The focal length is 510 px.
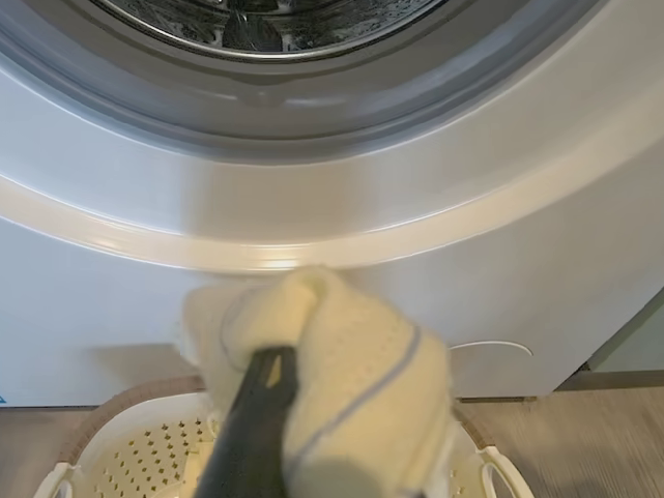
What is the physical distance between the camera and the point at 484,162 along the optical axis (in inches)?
11.37

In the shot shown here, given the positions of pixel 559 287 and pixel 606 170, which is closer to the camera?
pixel 606 170

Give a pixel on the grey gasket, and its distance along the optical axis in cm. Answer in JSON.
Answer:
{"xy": [147, 87], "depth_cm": 24.9}

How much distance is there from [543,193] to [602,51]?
0.082m

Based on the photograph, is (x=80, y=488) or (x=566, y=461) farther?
(x=566, y=461)

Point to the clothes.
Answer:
(364, 387)

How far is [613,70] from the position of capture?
0.250 metres

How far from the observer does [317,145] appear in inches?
10.98

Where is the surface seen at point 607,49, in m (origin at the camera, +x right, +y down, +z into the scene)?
(0.130, -0.095, 0.242)

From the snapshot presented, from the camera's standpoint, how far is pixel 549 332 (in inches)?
15.64

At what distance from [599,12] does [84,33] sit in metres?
0.235

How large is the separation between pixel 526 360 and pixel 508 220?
0.175 meters

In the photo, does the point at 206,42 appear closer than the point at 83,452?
Yes

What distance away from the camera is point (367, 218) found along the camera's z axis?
0.317 meters

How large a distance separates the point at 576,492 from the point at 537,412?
0.083 m

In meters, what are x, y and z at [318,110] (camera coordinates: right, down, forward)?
(-0.007, -0.073, 0.269)

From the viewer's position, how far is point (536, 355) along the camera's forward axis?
1.391 feet

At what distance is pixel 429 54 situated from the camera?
0.824ft

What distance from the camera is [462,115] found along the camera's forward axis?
0.874 ft
